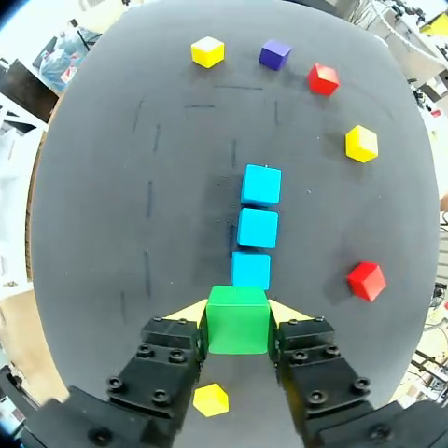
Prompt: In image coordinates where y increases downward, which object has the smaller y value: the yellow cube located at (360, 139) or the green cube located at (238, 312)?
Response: the yellow cube

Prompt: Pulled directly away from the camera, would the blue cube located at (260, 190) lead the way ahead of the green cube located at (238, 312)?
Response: yes

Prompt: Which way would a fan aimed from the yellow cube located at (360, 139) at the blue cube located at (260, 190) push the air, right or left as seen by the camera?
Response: left

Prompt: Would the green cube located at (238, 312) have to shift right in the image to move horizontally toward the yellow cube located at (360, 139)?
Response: yes

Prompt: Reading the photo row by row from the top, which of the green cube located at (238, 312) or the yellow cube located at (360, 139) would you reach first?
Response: the yellow cube

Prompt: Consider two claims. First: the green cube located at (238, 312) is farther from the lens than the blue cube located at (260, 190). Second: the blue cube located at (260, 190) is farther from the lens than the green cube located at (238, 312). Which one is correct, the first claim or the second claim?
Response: the second claim

